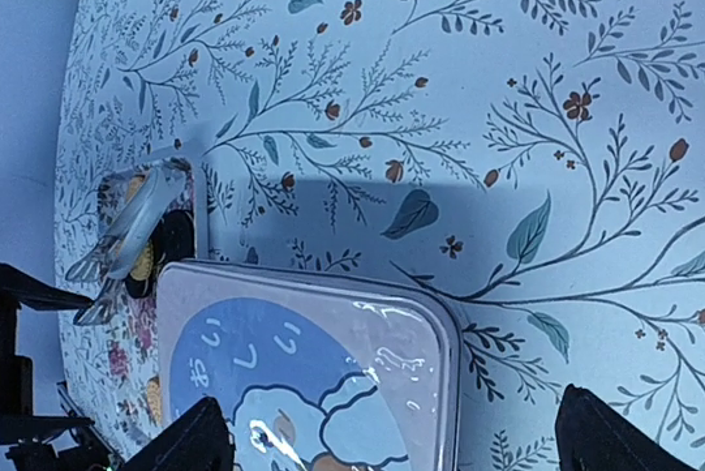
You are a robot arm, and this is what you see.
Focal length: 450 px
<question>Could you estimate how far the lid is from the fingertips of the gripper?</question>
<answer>about 83 mm</answer>
